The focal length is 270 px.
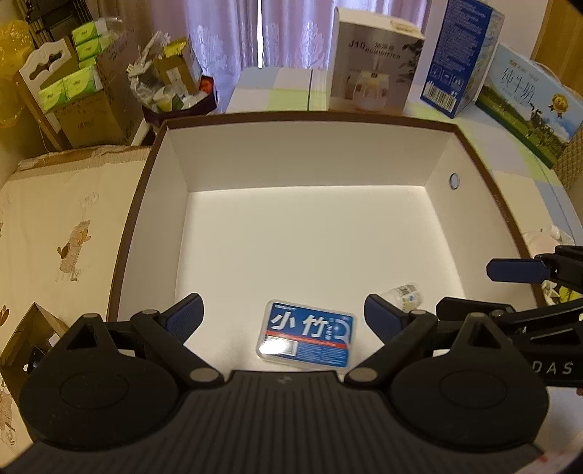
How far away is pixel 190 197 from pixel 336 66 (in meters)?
0.280

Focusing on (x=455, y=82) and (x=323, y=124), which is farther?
(x=455, y=82)

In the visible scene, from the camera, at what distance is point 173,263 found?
26.2cm

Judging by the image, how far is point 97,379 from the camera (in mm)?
48

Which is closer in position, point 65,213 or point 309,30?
point 65,213

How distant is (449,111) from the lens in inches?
17.86

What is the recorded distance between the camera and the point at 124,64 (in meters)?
0.732

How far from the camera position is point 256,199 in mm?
324

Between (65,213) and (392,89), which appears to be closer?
(392,89)

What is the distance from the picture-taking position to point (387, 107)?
39.3 centimetres

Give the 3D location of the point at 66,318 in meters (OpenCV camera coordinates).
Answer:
(-0.533, 0.214, 0.474)

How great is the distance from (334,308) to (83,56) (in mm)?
1273

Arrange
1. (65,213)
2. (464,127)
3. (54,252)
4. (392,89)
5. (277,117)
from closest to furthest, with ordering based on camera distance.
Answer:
1. (277,117)
2. (392,89)
3. (464,127)
4. (54,252)
5. (65,213)

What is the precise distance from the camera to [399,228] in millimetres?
309

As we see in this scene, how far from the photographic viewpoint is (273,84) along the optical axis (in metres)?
0.482

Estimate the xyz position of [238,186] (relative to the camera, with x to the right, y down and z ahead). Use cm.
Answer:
(-5.7, -5.4, 32.7)

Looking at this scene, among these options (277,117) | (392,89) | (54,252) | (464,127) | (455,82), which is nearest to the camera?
(277,117)

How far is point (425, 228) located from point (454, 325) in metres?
0.256

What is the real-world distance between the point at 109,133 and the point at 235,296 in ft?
2.881

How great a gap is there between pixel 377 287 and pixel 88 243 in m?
0.699

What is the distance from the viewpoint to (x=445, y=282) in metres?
0.272

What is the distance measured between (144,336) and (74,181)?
94.6 centimetres

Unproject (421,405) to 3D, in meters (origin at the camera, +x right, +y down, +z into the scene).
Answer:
(0.030, 0.038, 0.045)
